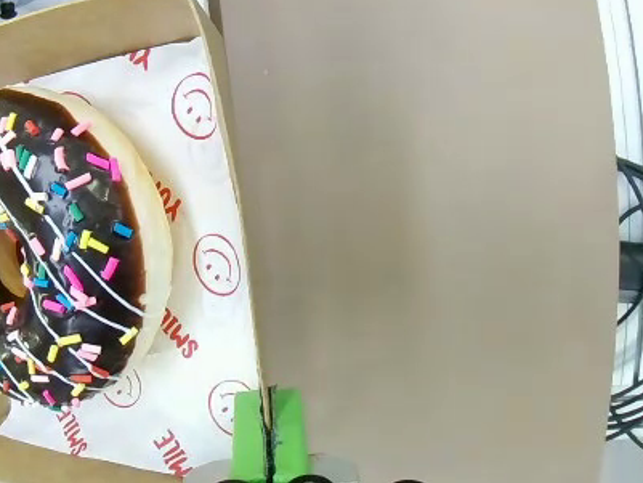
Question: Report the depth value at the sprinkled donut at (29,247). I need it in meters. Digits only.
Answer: 0.13

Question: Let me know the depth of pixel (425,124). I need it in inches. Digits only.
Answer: 14

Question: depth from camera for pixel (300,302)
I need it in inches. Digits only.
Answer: 16

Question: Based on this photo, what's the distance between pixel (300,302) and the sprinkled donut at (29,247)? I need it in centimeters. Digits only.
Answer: 28

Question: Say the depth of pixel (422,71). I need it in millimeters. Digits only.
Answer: 356

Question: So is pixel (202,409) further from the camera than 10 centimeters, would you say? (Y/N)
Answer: Y

